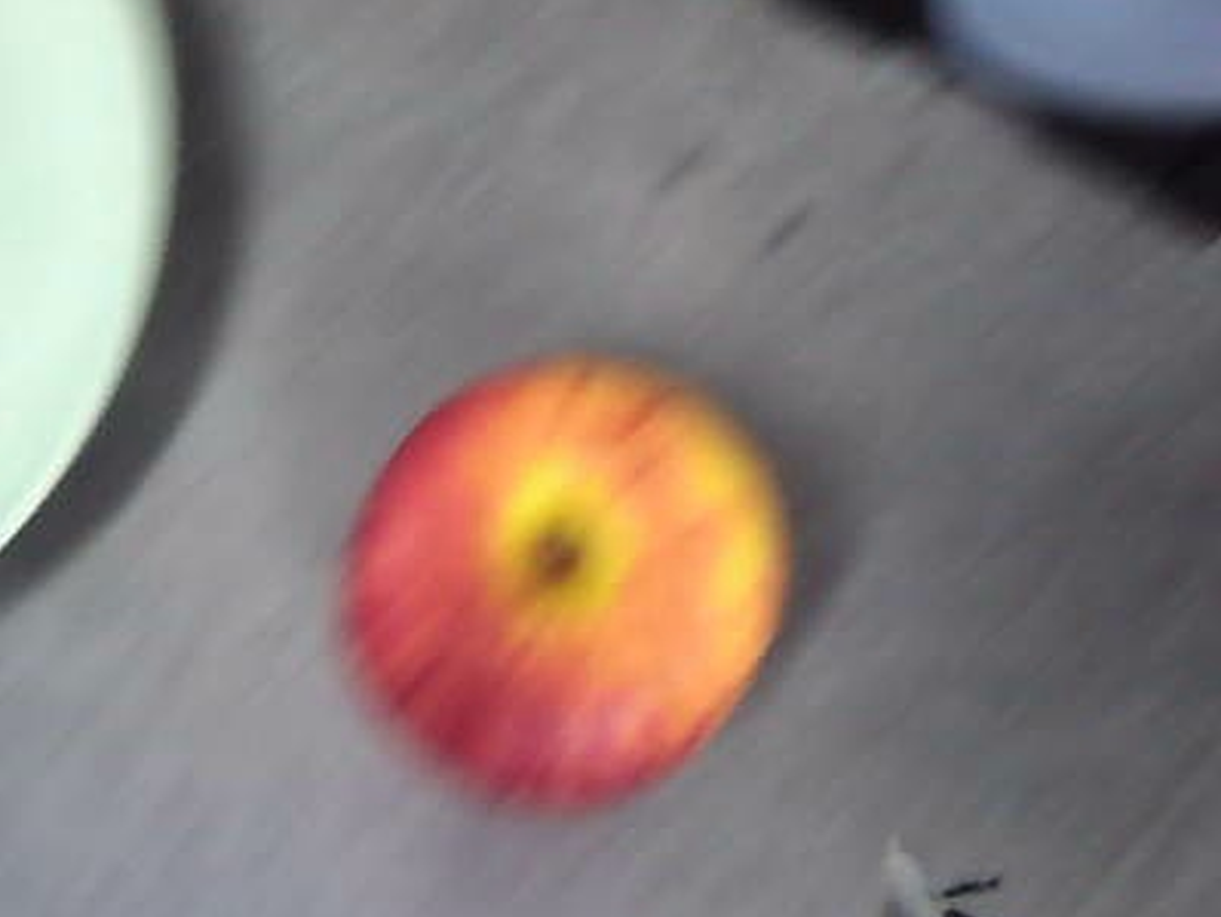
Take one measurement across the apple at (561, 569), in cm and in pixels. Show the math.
True size ≈ 6.6 cm
Endpoints: (399, 448), (735, 700)
Size in the image = √((735 - 399)² + (700 - 448)²) = 420 px
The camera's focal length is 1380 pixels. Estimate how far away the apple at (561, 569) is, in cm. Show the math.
Depth = focal length × true size / size in the image = 1380 × 6.6 / 420 = 21.7 cm
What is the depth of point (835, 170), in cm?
27.8
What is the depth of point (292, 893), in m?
0.27
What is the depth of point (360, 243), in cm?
28.2
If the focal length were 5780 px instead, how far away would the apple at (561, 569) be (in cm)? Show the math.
Depth = focal length × true size / size in the image = 5780 × 6.6 / 420 = 90.8 cm
